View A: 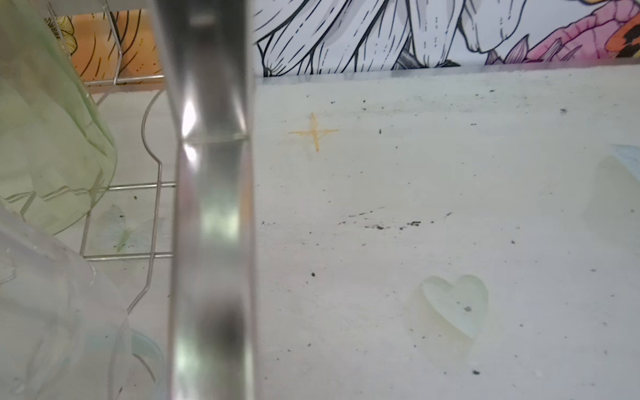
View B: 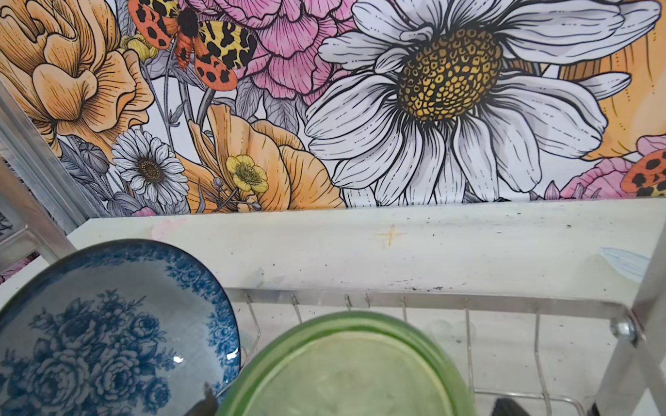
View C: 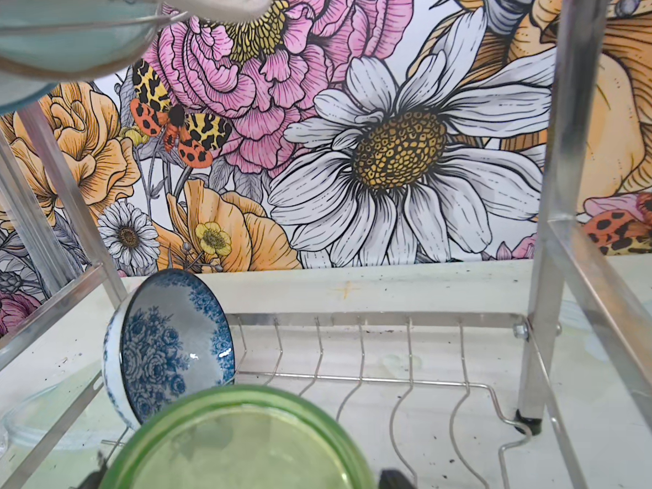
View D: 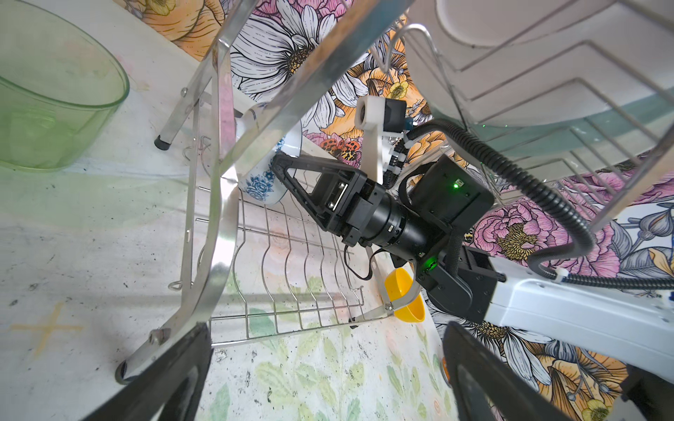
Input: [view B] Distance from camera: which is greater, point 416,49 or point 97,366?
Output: Point 416,49
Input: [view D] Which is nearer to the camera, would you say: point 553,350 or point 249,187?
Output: Point 249,187
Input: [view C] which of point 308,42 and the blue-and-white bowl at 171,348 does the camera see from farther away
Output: Point 308,42
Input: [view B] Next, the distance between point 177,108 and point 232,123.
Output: 7.7cm
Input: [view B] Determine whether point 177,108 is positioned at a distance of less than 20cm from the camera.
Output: Nope
